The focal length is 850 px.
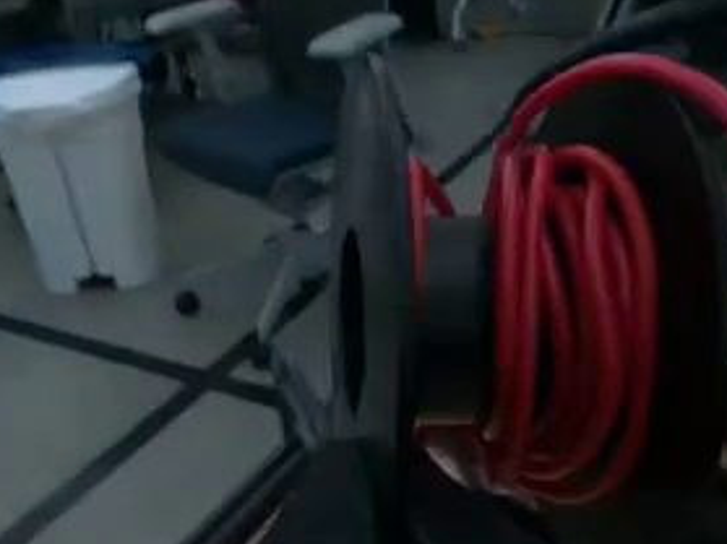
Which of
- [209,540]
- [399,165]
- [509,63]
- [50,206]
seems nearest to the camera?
[399,165]

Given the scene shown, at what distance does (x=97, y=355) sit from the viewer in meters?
2.222

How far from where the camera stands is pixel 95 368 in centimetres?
215.4

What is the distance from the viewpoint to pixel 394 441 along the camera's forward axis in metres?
0.093

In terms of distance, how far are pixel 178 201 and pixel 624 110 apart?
3112 mm

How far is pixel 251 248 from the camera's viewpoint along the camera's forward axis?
2733 millimetres

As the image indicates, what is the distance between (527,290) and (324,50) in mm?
1758

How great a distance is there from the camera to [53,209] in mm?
2468

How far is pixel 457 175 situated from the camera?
3139 mm

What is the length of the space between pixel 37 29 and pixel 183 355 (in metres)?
2.095

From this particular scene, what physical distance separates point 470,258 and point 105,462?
5.996 ft

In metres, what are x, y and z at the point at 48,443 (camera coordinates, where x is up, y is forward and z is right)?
(-0.395, 1.870, -0.726)

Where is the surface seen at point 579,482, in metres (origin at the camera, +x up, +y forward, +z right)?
(-0.028, 0.113, 0.029)

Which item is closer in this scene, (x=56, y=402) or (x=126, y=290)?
(x=56, y=402)

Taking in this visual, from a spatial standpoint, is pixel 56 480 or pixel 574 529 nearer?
pixel 574 529

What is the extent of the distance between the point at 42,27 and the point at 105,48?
2.605ft

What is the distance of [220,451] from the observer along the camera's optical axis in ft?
5.904

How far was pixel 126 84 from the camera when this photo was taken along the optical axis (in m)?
2.381

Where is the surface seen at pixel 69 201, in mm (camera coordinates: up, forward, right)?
(206, 2454, -869)

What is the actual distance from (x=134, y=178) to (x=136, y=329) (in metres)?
0.464

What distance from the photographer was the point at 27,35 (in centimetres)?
359.8

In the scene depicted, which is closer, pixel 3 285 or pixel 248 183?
pixel 248 183

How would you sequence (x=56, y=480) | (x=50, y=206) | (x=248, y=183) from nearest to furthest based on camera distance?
(x=56, y=480) < (x=248, y=183) < (x=50, y=206)
